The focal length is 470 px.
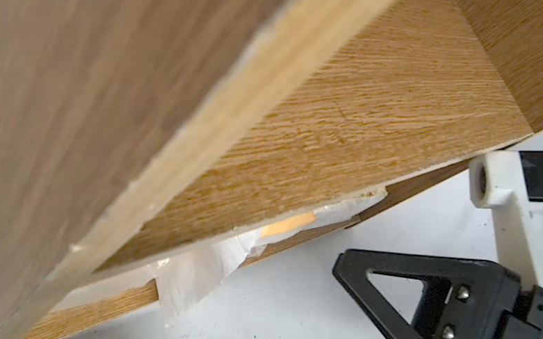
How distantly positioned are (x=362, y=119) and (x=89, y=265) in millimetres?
144

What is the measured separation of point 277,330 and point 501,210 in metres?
0.164

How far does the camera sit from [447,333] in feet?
0.801

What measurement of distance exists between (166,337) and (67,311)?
0.228 ft

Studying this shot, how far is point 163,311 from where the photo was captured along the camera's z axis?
288 mm

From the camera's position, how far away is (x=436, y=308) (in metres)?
0.262

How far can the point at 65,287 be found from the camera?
96 mm

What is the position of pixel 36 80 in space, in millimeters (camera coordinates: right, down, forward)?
(-39, -14, 74)

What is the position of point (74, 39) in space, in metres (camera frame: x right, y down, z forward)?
(-0.028, -0.017, 0.062)

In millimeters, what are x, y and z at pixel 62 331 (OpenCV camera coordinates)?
(-108, 77, 235)

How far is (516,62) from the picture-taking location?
321mm

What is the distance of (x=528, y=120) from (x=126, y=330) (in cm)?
28.2

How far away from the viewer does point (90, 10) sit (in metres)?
0.057

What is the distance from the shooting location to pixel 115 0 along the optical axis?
52 mm

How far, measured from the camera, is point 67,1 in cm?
6.1

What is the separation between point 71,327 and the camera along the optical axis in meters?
0.239
